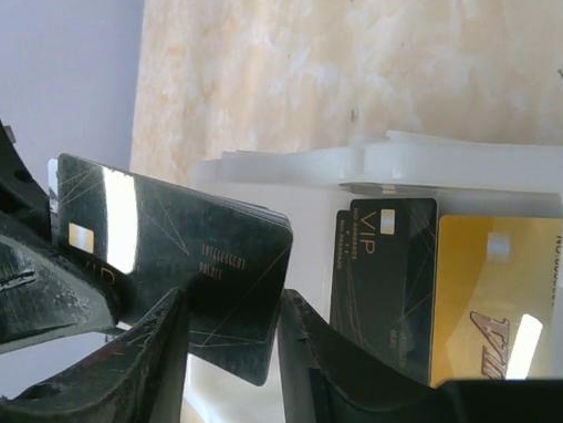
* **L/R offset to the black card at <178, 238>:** 1.7cm to the left.
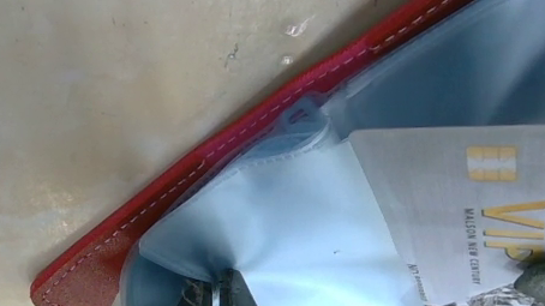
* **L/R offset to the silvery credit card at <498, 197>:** 5.9cm to the right.
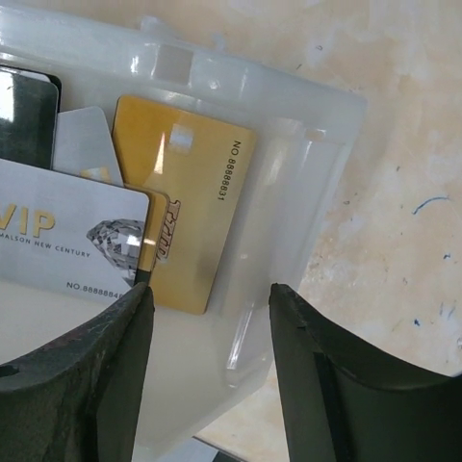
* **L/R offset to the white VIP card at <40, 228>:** 7.1cm to the left.
